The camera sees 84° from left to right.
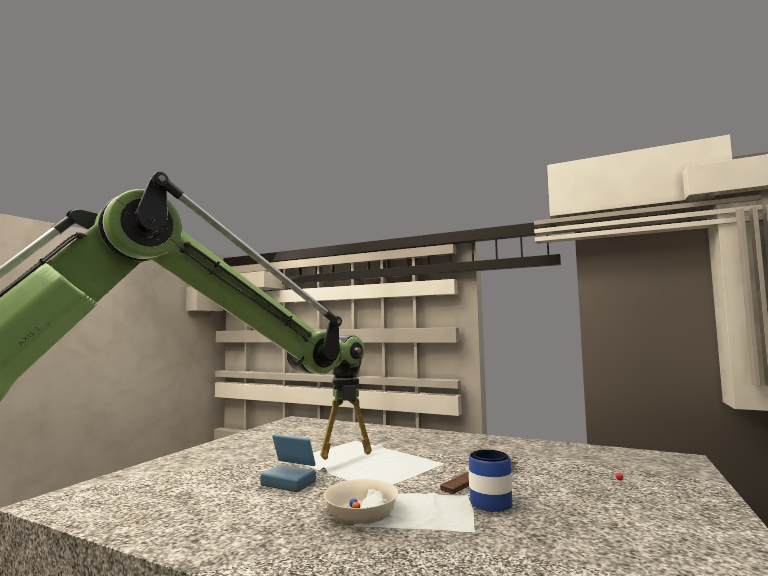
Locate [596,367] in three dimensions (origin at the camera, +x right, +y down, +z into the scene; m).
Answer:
(1.005, 0.376, 2.007)

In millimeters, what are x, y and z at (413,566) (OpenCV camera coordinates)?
(61, 577, 880)

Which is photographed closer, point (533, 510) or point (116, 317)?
point (533, 510)

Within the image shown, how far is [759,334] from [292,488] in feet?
5.927

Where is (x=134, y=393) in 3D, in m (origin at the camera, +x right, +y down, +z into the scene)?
(-1.473, 0.623, 2.506)

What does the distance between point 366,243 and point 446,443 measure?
49.09 inches

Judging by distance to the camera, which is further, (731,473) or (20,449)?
(20,449)

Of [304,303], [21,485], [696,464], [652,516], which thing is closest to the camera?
[652,516]

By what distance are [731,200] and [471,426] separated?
5.045 feet

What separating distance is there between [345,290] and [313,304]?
163.2 centimetres

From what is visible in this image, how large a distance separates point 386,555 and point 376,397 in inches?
59.30

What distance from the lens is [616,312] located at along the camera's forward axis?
1987 millimetres

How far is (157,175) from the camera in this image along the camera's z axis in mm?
723

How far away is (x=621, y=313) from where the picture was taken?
1978mm

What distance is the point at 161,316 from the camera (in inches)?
105.95

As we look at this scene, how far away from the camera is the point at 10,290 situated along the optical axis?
0.622m

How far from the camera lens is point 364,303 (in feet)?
8.556

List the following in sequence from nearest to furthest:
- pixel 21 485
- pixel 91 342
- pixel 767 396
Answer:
1. pixel 767 396
2. pixel 21 485
3. pixel 91 342

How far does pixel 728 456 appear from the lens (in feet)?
5.811

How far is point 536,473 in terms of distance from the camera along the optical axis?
4.621 ft

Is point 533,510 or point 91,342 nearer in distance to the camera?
point 533,510

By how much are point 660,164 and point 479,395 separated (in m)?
1.371

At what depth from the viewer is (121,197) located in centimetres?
70.8
